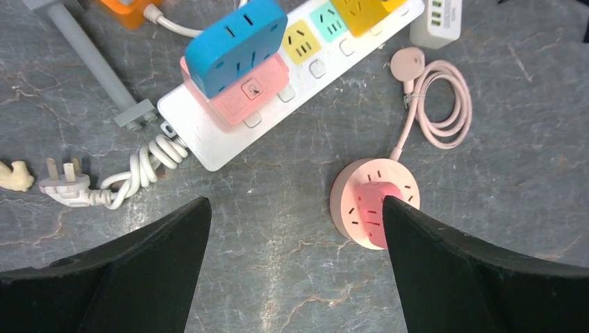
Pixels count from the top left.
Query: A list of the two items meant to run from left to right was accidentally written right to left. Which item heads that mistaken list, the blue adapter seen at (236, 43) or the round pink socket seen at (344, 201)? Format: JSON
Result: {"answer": "the round pink socket"}
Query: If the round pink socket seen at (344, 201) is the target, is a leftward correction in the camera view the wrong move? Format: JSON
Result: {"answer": "yes"}
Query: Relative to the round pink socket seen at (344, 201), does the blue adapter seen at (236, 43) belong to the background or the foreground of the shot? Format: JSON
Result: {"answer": "the foreground"}
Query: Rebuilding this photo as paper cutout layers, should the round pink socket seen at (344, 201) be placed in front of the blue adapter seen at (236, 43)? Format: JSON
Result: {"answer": "no"}
